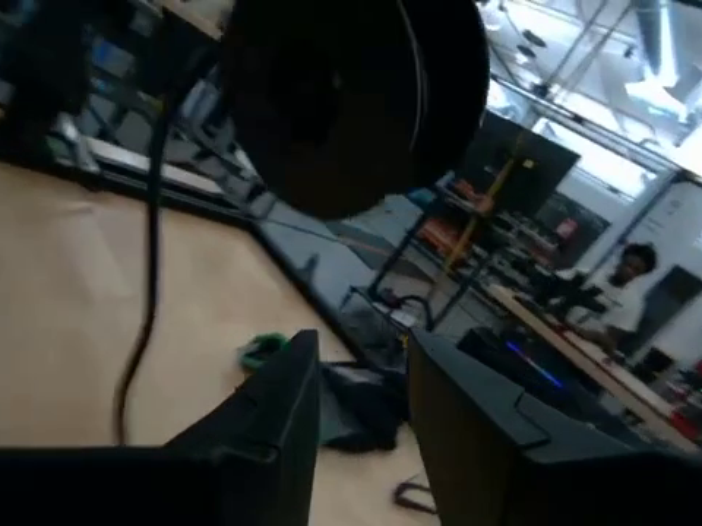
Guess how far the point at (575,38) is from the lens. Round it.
~4.5 m
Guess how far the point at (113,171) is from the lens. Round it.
~0.6 m
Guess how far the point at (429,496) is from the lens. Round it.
~0.5 m
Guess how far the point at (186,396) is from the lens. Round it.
~0.4 m
